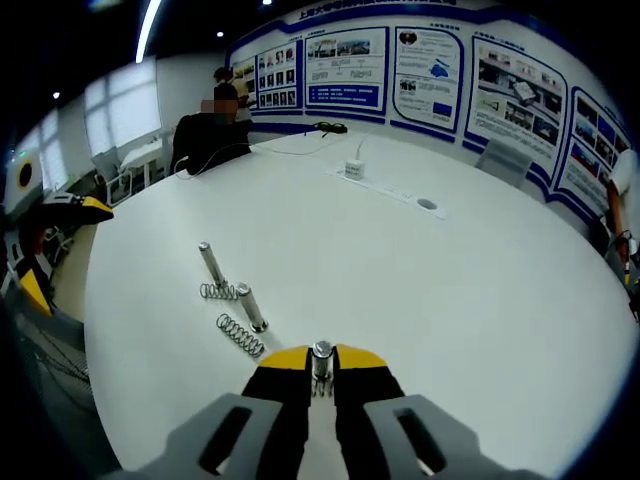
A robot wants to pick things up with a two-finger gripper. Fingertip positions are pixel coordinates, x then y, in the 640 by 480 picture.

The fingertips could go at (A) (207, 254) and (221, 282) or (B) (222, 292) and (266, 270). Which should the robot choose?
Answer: A

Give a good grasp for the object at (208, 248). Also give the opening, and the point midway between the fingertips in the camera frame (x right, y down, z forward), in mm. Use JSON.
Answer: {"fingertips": [[201, 264], [226, 269]], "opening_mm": 35, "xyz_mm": [-117, 21, 200]}

